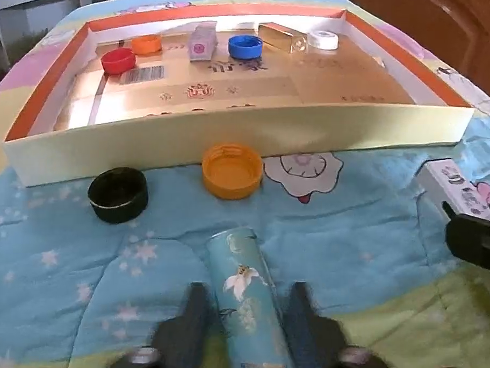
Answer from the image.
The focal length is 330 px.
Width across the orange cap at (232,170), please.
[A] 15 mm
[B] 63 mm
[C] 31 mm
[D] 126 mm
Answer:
C
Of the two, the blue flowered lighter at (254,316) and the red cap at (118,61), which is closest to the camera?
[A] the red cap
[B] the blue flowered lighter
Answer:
B
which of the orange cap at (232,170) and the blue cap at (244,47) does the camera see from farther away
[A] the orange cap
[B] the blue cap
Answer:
B
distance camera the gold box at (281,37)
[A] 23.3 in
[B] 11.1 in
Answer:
B
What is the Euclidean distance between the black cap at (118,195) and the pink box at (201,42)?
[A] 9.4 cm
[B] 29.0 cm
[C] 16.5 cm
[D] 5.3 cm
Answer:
C
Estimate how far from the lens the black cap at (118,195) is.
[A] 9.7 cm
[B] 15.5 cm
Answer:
B
